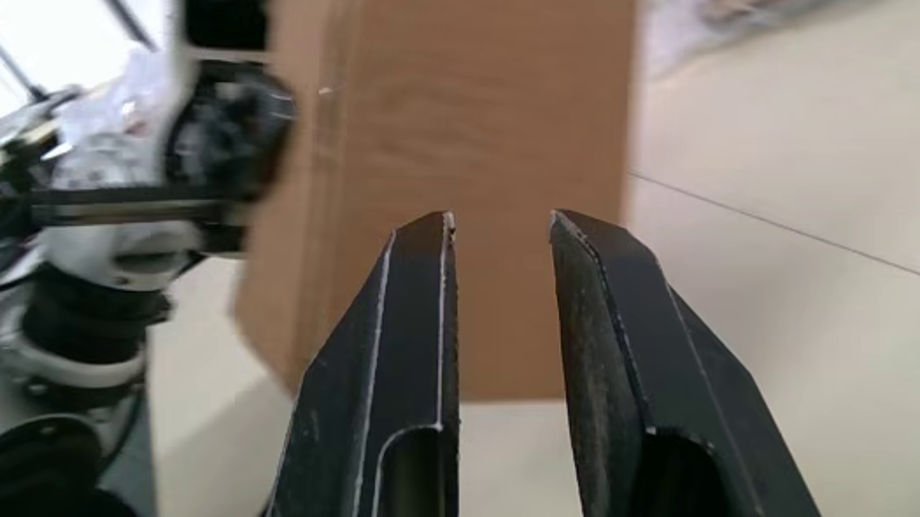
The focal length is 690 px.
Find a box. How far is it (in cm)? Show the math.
Location: (477, 106)
Endpoints: (299, 111), (627, 154)
Apparent size = √((627 - 299)² + (154 - 111)²) = 331 px
Real size ≈ 7.3 cm
Depth = focal length · real size / apparent size = 690 · 7.3 / 331 = 15.2 cm
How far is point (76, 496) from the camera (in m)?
0.330
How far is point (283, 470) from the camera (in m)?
0.059
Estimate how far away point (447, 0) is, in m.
0.136
